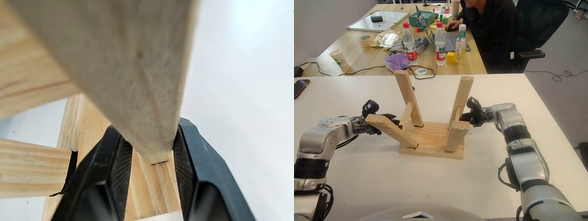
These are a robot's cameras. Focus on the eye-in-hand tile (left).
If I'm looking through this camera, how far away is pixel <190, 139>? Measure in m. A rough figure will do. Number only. 0.07
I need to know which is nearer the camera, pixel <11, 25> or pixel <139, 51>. pixel <139, 51>
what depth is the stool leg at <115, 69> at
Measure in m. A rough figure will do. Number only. 0.04
